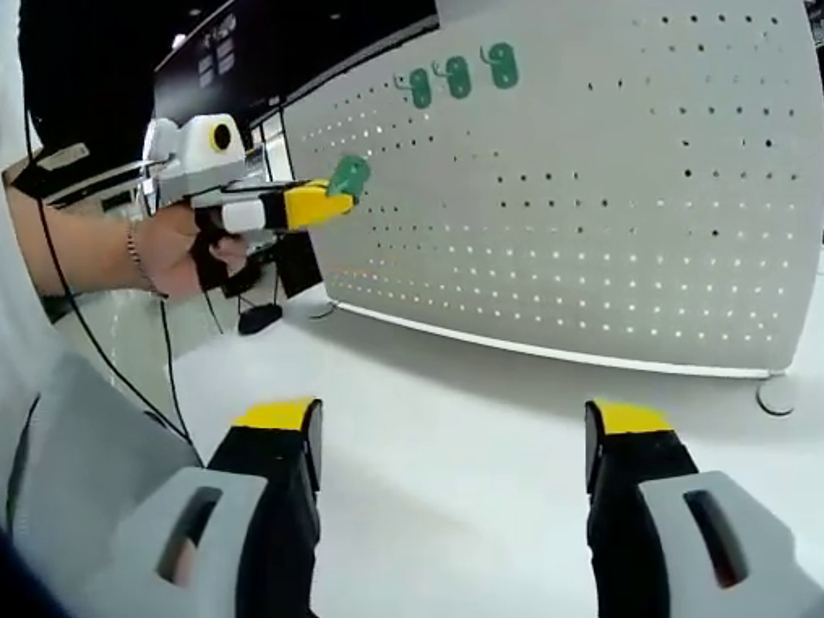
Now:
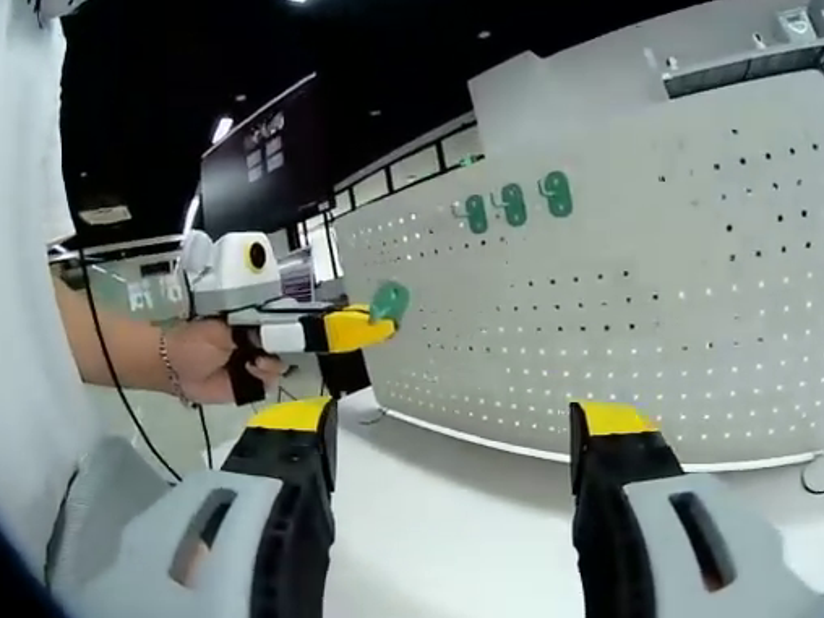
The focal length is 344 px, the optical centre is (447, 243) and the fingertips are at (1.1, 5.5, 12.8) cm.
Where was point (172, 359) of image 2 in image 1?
[139, 251]
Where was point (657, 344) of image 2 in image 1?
[604, 224]
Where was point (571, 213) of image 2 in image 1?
[516, 84]
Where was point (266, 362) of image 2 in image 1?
[229, 243]
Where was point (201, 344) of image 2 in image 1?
[167, 232]
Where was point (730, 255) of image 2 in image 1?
[683, 140]
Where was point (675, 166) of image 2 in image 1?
[627, 44]
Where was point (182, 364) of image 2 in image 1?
[149, 255]
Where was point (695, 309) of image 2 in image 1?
[644, 192]
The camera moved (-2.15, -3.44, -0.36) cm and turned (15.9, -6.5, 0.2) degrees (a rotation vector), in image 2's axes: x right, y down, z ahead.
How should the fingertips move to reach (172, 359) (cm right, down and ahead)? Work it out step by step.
In image 1: (139, 251)
Lens distortion: too large to triangulate
Depth ≈ 20.8 cm
Right of the camera ≈ -23.2 cm
Down from the camera ≈ 9.8 cm
Offset = (right, down, depth) - fingertips = (-23.2, 9.8, 20.8) - (1.1, 5.5, 12.8) = (-24.3, 4.3, 8.0) cm
If I closed now, would that point be between the fingertips? no
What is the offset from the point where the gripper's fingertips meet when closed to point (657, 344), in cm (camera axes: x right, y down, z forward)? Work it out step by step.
In image 1: (604, 224)
Lens distortion: too large to triangulate
Depth ≈ 26.8 cm
Right of the camera ≈ 19.6 cm
Down from the camera ≈ 9.5 cm
Offset = (right, down, depth) - fingertips = (19.6, 9.5, 26.8) - (1.1, 5.5, 12.8) = (18.5, 4.0, 14.0) cm
If I closed now, would that point be between the fingertips? no
